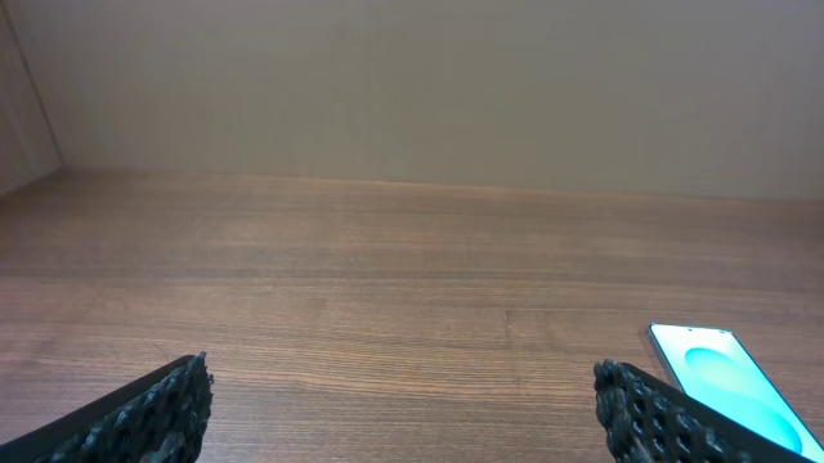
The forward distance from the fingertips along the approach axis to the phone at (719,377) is 17cm.
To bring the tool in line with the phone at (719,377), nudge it right.
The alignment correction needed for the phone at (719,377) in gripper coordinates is 23cm right and 17cm down.
